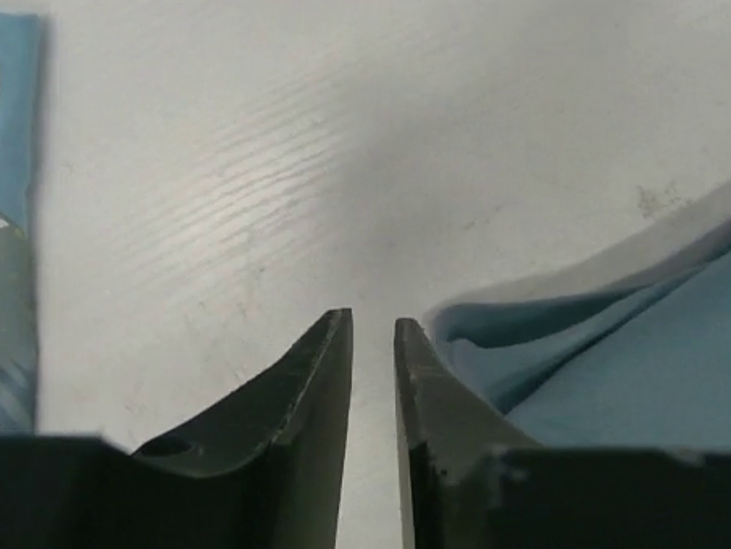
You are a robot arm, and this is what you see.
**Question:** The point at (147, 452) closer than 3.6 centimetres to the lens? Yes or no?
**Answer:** no

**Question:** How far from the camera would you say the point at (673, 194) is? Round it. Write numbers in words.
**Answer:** twenty-three centimetres

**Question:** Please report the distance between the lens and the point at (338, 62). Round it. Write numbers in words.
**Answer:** twenty-two centimetres

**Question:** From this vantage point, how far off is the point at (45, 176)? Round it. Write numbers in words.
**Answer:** twenty-three centimetres

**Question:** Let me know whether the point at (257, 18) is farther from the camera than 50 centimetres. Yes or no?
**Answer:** no

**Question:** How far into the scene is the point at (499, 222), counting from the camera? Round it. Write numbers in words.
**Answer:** twenty-three centimetres

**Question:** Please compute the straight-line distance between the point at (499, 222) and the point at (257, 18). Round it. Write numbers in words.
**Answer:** eleven centimetres

